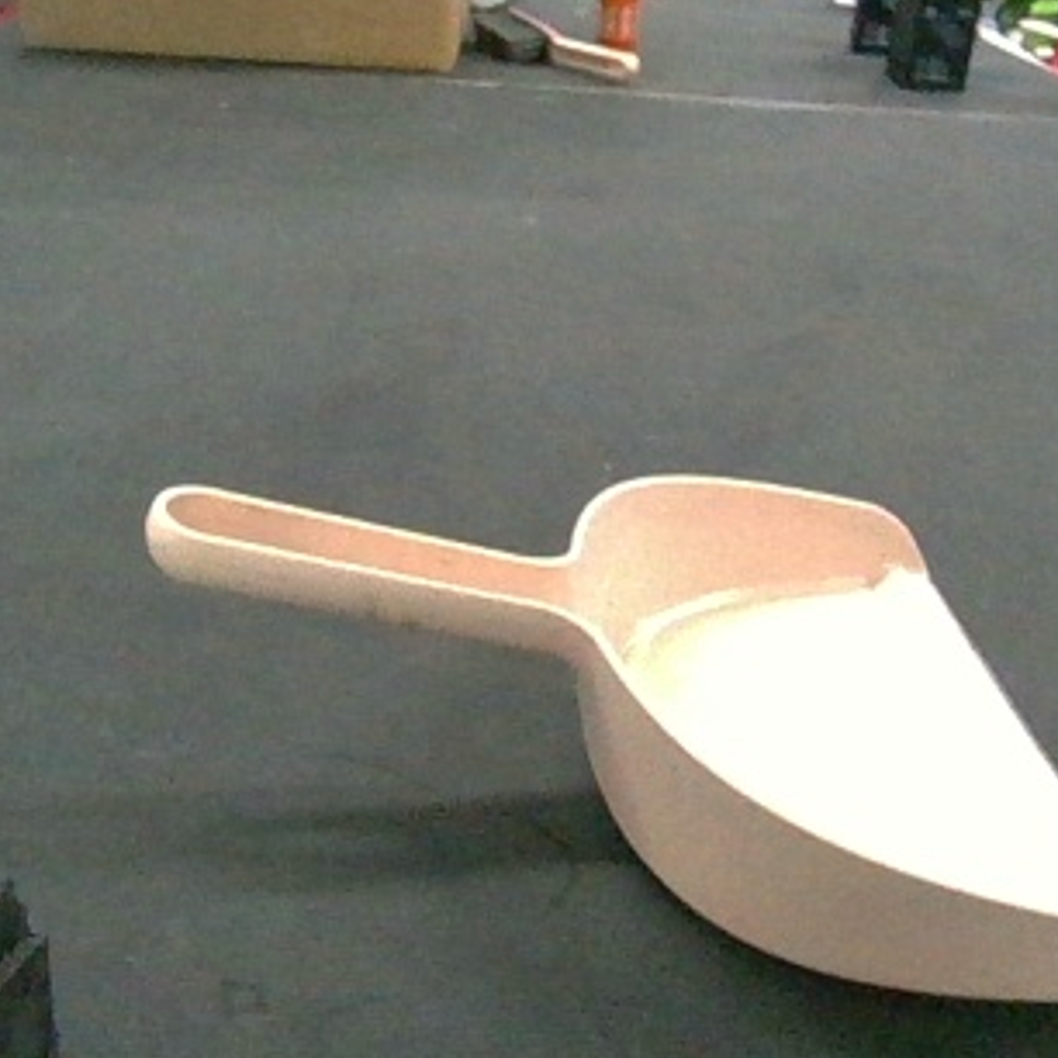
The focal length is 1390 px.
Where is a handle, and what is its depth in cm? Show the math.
Location: (219, 537)
Endpoints: (146, 524), (573, 613)
Size in the image = sqrt((573 - 146)^2 + (613 - 524)^2) = 436 px
True size ≈ 11.8 cm
Distance = focal length * true size / size in the image = 1390 * 11.8 / 436 = 37.6 cm
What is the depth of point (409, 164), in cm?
111.7
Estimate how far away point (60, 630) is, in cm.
50.3
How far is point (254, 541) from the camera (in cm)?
38.3
